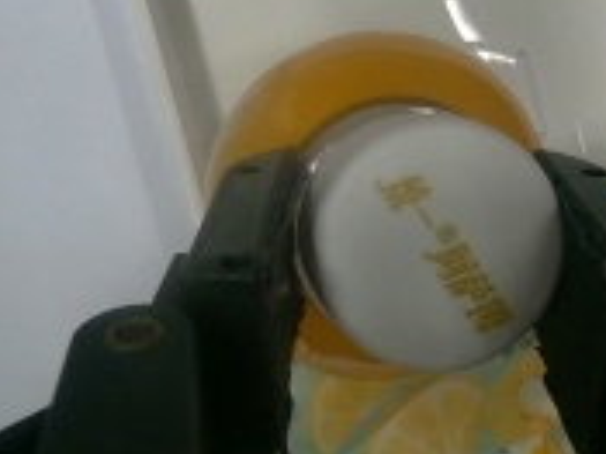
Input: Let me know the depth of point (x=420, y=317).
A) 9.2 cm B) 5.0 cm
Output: A) 9.2 cm
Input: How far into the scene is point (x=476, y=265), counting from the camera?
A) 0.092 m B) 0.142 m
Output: A) 0.092 m
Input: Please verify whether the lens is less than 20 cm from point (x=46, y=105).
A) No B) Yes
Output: A) No
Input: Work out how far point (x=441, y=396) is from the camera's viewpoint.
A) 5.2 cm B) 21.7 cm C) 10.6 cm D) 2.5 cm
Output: B) 21.7 cm
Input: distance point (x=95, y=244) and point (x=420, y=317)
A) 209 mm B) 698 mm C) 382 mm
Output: A) 209 mm
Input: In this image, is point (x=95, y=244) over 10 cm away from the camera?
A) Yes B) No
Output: A) Yes
